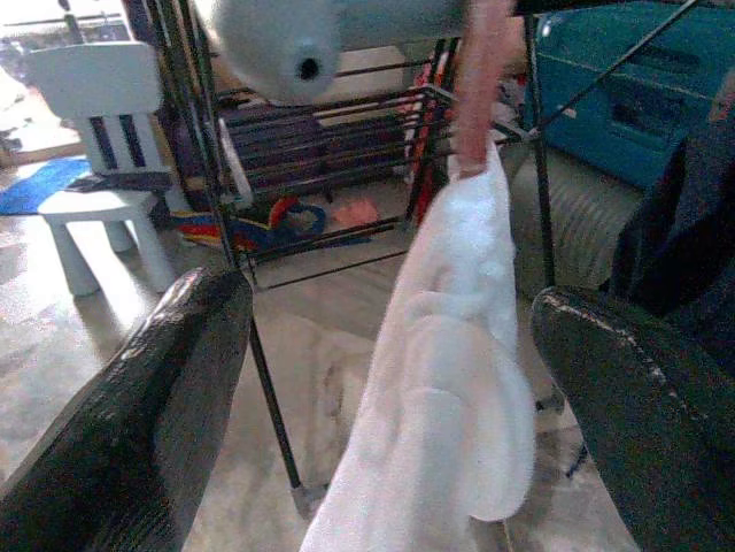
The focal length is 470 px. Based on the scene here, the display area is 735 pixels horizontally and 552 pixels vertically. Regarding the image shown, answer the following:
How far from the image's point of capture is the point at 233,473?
0.839 meters

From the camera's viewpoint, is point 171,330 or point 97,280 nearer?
point 171,330

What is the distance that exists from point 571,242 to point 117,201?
40.61 inches

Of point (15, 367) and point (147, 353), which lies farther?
point (15, 367)

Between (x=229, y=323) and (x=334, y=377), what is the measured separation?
924 millimetres

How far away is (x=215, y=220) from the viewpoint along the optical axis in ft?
1.987

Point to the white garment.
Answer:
(449,380)

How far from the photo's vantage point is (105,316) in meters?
1.184

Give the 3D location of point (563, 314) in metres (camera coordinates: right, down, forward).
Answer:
(0.037, 0.007, 0.091)

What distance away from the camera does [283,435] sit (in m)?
0.728

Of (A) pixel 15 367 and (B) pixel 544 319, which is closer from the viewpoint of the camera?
(B) pixel 544 319

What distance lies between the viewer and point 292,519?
77.5 cm

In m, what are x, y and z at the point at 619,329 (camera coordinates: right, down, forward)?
(0.040, 0.008, 0.075)

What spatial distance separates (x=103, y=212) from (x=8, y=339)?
39.9 cm

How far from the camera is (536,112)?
2.621 ft

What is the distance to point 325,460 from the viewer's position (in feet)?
2.787

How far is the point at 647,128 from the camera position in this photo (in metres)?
0.738

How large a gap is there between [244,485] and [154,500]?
85.6cm
